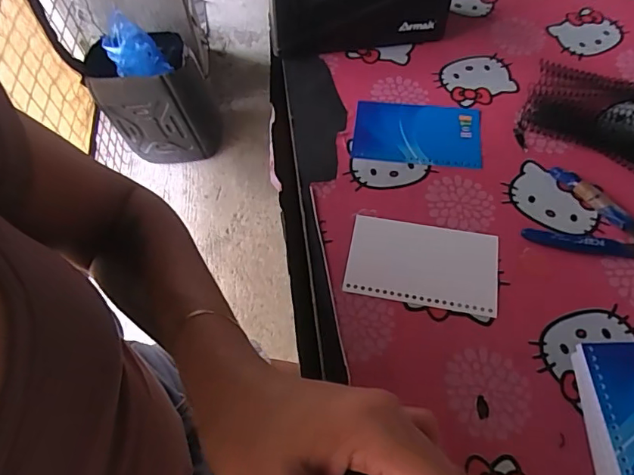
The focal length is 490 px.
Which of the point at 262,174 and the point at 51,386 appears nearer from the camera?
the point at 51,386

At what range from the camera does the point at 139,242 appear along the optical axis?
0.34 meters

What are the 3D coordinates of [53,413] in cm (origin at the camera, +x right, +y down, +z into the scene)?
(-12.3, 8.2, 22.7)

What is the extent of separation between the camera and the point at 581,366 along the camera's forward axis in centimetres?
34.7

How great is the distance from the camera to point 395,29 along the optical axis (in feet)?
1.83

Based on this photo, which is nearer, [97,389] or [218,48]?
[97,389]

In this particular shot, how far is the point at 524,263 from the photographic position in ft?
1.41

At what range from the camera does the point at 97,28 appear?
1.50 metres

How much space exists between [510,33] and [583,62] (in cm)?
9.2

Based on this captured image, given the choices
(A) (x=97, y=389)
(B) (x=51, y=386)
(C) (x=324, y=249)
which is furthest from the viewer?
(C) (x=324, y=249)

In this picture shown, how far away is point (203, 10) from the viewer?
7.014ft

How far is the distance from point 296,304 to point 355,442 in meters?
0.26

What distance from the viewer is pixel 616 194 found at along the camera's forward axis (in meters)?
0.47

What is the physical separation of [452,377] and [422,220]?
0.482ft

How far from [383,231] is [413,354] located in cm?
11.8

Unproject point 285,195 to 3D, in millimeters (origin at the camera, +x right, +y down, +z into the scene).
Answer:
(-32, -43, 496)

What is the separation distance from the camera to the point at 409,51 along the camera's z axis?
0.58m

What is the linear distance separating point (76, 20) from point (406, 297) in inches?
59.42

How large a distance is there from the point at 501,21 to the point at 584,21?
10.0cm

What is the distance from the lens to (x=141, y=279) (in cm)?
32.7

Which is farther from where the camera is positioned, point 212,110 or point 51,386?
point 212,110

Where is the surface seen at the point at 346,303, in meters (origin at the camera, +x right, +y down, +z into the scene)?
(0.026, 0.057, 0.415)

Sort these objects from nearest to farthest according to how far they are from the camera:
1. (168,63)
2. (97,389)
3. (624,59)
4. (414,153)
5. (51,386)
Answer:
(51,386), (97,389), (414,153), (624,59), (168,63)
